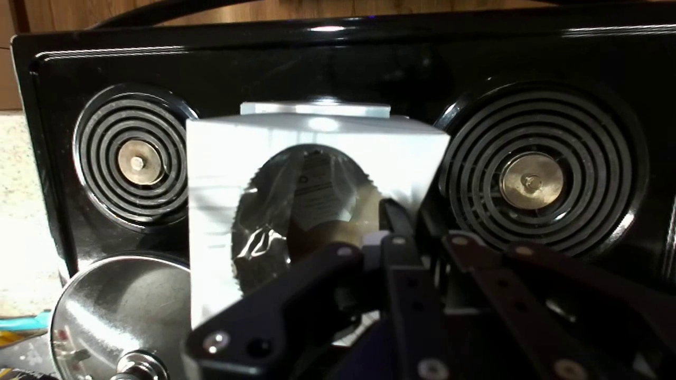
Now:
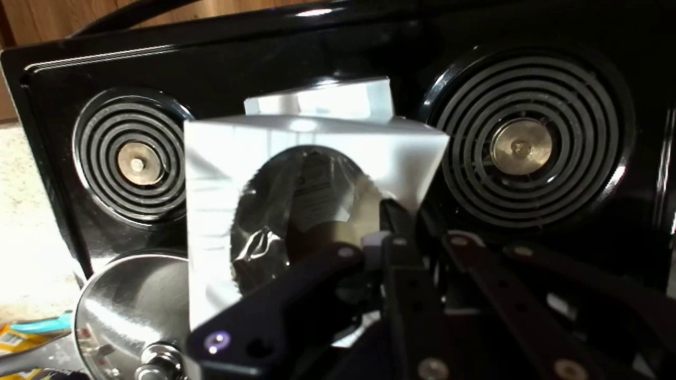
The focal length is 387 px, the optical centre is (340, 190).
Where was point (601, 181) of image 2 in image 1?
[611, 223]
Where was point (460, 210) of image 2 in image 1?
hidden
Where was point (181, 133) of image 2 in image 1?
[184, 134]
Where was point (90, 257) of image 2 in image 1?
[77, 255]
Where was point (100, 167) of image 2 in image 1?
[99, 163]
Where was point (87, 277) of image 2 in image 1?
[71, 276]
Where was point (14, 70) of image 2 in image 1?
[24, 56]
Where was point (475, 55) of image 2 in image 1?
[488, 86]
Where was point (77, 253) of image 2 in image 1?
[64, 249]
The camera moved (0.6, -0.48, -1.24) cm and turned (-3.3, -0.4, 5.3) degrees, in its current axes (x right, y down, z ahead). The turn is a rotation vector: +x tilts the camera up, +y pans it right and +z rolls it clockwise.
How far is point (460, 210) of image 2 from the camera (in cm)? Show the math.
In image 1: hidden, so can't triangulate
Depth by eye ~ 45.3 cm
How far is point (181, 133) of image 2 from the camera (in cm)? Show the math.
In image 1: (184, 134)
Lens distortion: small
Without the rotation = (184, 134) rotated by (3.3, 0.4, -5.3) degrees = (180, 126)
Parallax in y = 126 - 133 = -7 px, too small to triangulate
Depth by eye ~ 45.7 cm
